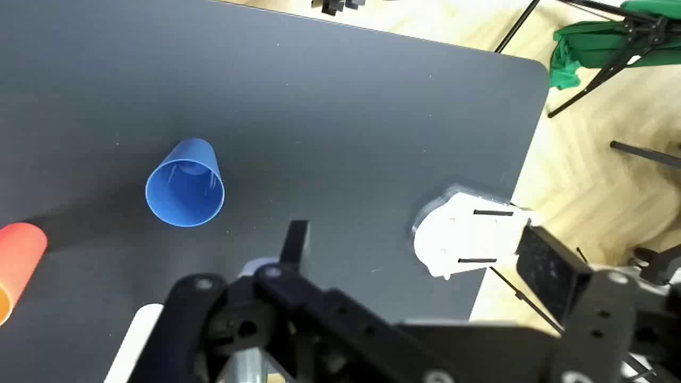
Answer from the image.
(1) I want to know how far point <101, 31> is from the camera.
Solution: 51.2 centimetres, roughly.
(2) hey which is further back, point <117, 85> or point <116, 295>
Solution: Point <116, 295>, it's more distant.
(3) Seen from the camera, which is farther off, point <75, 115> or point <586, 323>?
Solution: My answer is point <75, 115>.
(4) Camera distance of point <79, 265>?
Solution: The camera is 62.7 centimetres from point <79, 265>.
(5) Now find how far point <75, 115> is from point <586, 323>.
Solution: Straight line: 63.5 centimetres.
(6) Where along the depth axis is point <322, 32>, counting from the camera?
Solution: 58.8 centimetres, roughly.
